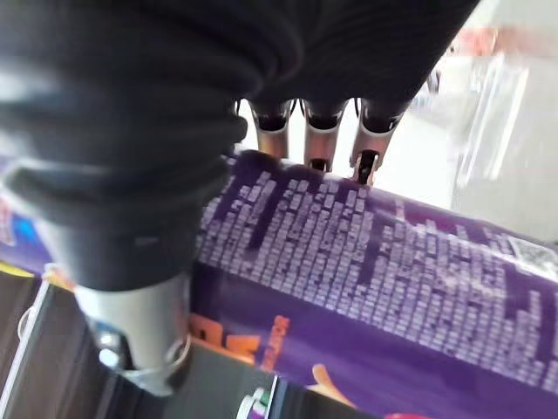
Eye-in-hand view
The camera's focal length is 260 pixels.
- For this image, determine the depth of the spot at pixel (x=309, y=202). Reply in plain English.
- Its depth is about 3.7 inches.
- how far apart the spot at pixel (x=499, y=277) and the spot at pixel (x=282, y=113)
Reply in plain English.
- Around 4.0 inches.
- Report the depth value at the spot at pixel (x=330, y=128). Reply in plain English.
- About 4.9 inches from the camera.
